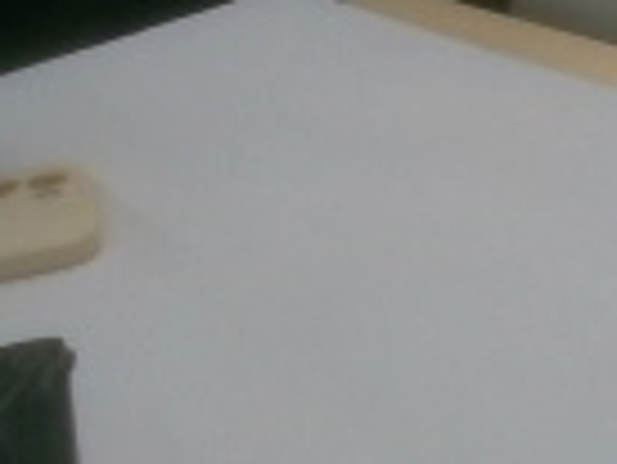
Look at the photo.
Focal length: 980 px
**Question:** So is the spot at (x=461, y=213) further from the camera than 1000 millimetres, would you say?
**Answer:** No

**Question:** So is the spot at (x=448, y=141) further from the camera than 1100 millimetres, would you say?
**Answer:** No

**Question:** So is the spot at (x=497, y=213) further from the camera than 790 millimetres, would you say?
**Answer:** No

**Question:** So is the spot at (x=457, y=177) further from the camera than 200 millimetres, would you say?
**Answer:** Yes

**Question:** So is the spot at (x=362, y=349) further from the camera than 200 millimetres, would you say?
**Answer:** Yes

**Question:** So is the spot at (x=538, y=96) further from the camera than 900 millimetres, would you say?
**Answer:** No

